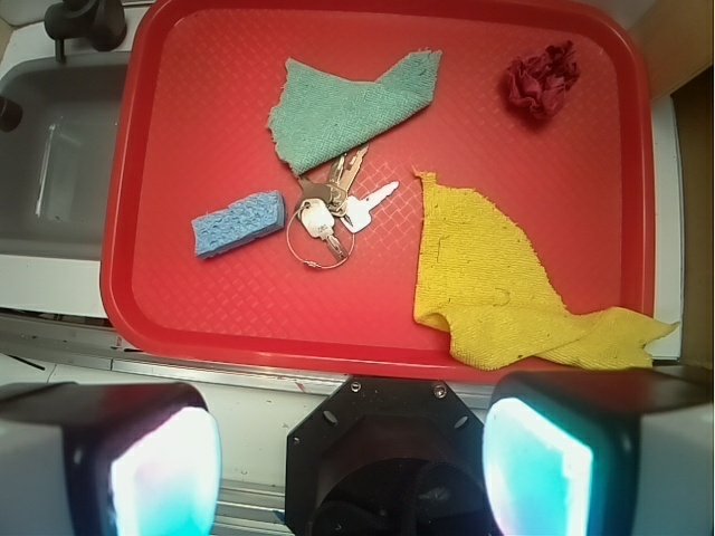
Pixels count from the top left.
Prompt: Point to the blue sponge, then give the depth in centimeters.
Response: (237, 222), 27 centimetres

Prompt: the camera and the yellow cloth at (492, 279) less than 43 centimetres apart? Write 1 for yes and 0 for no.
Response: 1

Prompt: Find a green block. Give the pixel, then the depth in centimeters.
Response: not found

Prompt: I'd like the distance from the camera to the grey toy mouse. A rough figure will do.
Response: grey toy mouse not found

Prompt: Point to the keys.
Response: (325, 214)

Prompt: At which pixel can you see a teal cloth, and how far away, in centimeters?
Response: (349, 108), 28 centimetres

